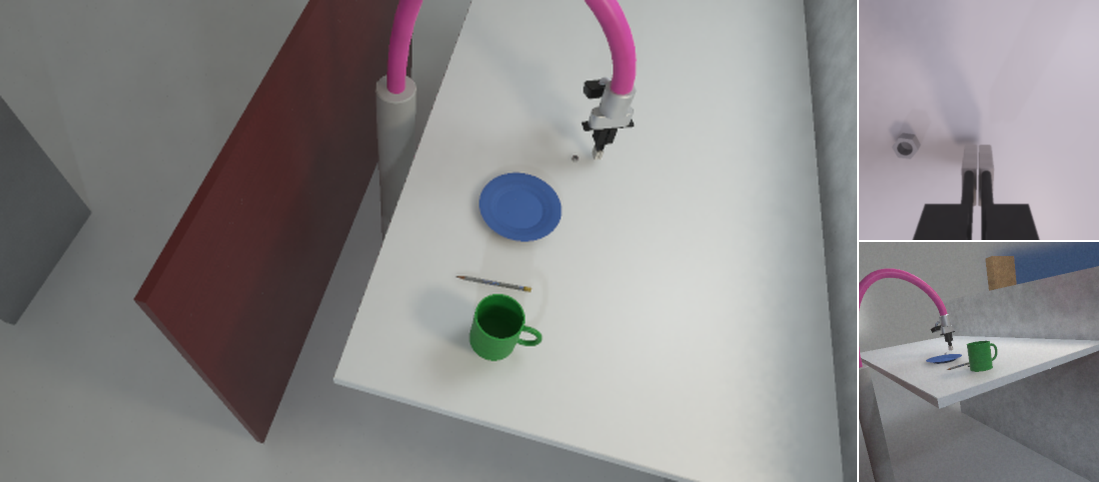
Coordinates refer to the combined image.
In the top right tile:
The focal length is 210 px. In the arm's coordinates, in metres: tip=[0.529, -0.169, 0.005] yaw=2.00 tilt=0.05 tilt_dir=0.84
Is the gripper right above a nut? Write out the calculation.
Nut: pixel (903, 150)
Spot straight below the gripper: (977, 150)
Error right in the picture ≈ -0.044 m
Error up in the picture ≈ 0.002 m
Picture right, in the arm's axes = (cos(yaw), sin(yaw)) = (cos(2.00), sin(2.00)) = (-0.416, 0.909)
Picture up, in the arm's axes = (-sin(yaw), cos(yaw)) = (-0.909, -0.416)
Move = error right × picture right + error up × picture up = -0.044 × (-0.416, 0.909) + 0.002 × (-0.909, -0.416) = (0.016, -0.041) m
Target = tip + move = (0.529, -0.169) + (0.016, -0.041) = (0.545, -0.210) m
Distance to move = √(0.016² + (-0.041)²) = 0.044 m
Lined up (within 0.02 m)? 0.044 ≥ 0.02, so no
